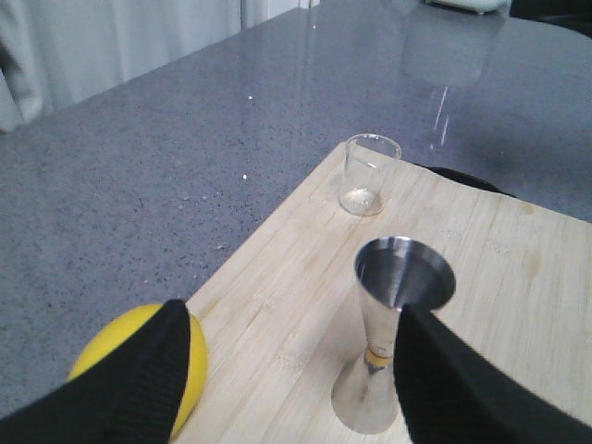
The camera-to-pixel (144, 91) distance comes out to 62.4 cm.
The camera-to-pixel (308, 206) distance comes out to 43.0 cm.
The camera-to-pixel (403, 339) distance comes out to 11.1 cm.
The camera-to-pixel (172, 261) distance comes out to 38.8 cm.
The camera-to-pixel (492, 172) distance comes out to 53.1 cm.
